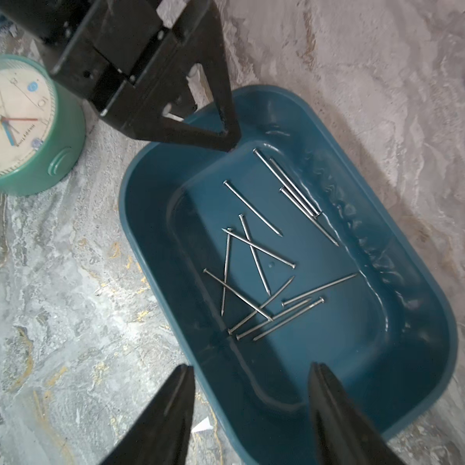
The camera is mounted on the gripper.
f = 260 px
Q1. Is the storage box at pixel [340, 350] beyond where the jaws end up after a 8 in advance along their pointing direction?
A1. no

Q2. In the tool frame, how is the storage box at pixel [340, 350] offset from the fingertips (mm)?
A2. 70 mm right, 99 mm down, 97 mm forward

